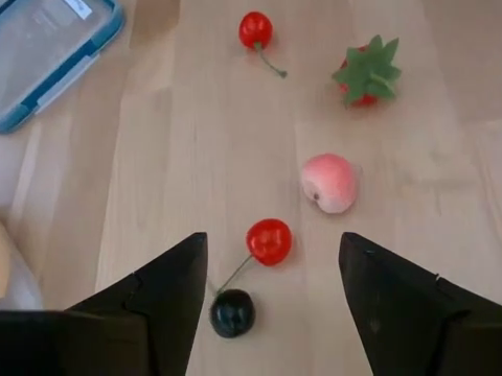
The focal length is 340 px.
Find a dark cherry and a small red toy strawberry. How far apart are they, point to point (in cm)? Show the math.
Dark cherry: at (231, 311), depth ≈ 17.6 cm
Small red toy strawberry: at (365, 76), depth ≈ 19.3 cm
Gap across the image ≈ 14.9 cm
Depth gap = 19.3 - 17.6 = 1.7 cm
Total distance = √(gap across the image² + depth gap²) = √(14.9² + 1.7²) = 15.0 cm
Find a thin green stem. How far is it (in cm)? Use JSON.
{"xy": [281, 73], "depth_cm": 24.3}
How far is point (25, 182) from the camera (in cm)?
28.1
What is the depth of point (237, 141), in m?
0.234
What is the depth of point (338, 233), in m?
0.191
